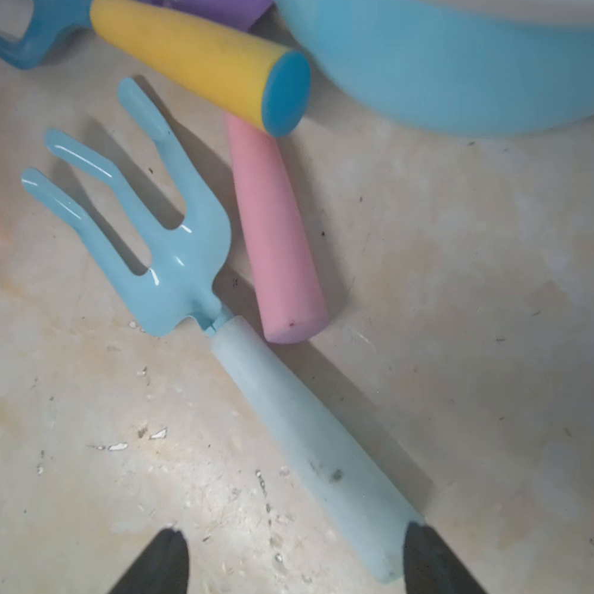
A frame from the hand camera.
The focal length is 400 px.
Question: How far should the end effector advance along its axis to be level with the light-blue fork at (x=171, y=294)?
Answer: 3.5 inches.

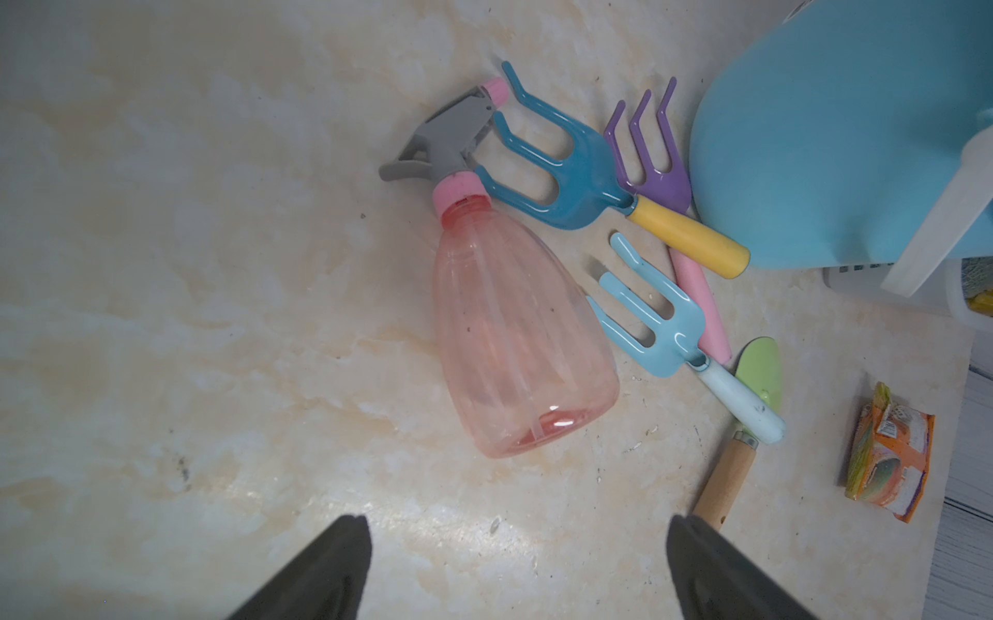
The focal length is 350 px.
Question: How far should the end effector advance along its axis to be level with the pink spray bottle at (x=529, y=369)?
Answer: 2.5 inches.

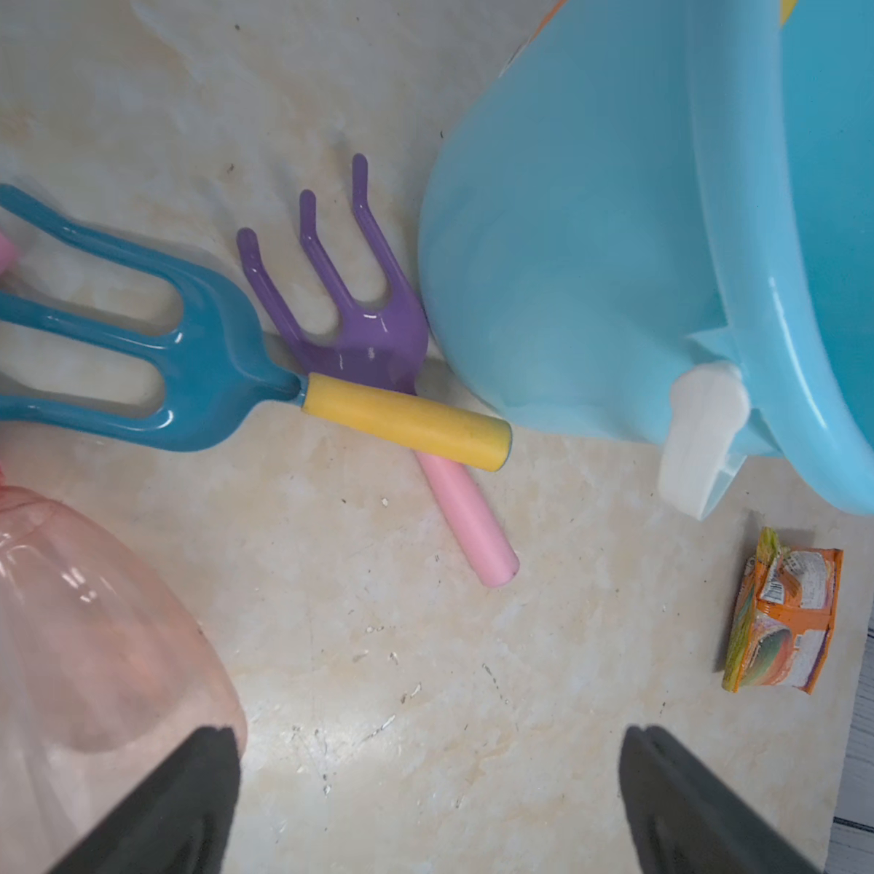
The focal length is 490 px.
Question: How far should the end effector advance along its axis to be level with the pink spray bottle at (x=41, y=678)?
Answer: 1.2 inches.

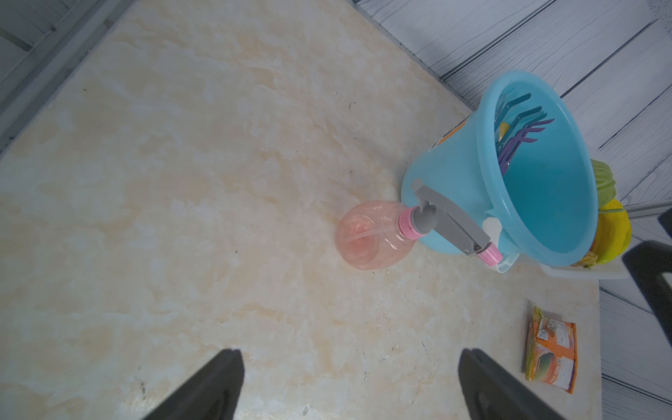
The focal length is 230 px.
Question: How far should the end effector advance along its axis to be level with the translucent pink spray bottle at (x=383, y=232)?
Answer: 6.4 inches.

